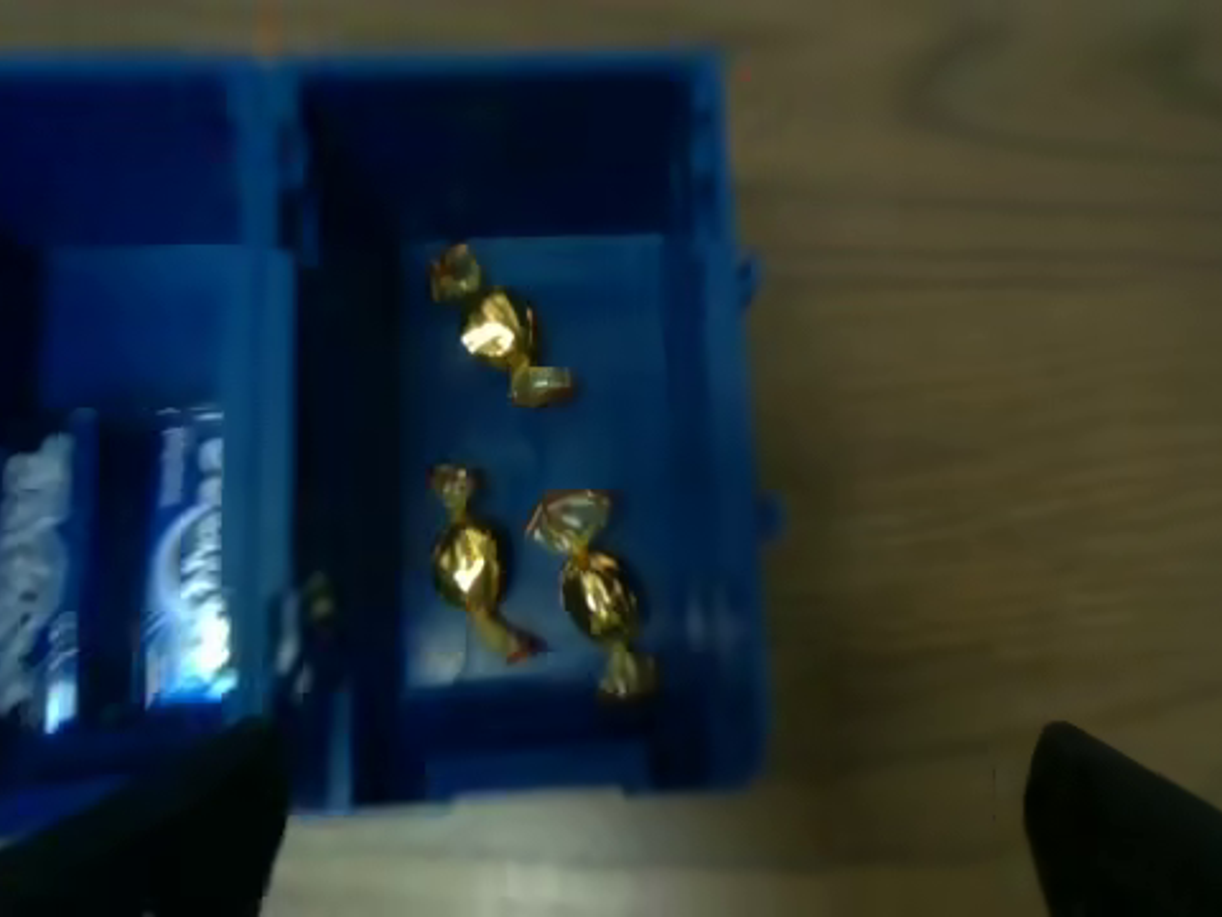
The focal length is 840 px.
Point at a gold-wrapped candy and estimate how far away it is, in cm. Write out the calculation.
Position in the image: (497, 314)
Opposite edges: (447, 247), (545, 402)
Size in pixels = √((545 − 447)² + (402 − 247)²) = 183 px
Physical size ≈ 5.6 cm
Distance from the camera = focal length × physical size / size in pixels = 840 × 5.6 / 183 = 25.7 cm
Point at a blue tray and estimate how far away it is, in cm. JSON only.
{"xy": [151, 227], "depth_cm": 23.4}
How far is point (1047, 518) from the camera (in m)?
0.263
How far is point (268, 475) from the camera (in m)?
0.162
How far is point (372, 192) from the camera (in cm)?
22.3
